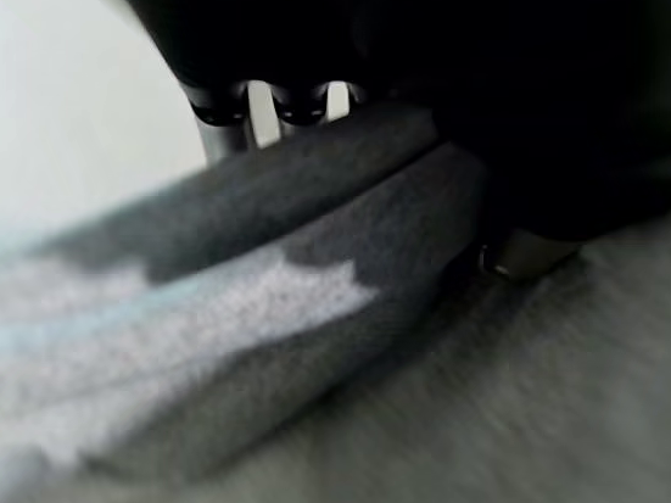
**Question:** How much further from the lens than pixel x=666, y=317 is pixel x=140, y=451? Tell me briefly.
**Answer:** Looks like 0.033 m.

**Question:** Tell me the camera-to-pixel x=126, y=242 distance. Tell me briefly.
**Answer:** It's 0.080 m away.

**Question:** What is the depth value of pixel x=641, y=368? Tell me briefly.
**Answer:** I'd estimate 0.056 m.

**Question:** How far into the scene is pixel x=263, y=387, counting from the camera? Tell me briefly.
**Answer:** I'd estimate 0.084 m.

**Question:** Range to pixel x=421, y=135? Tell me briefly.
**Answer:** About 0.079 m from the camera.

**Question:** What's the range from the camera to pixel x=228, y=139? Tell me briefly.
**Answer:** About 0.110 m.

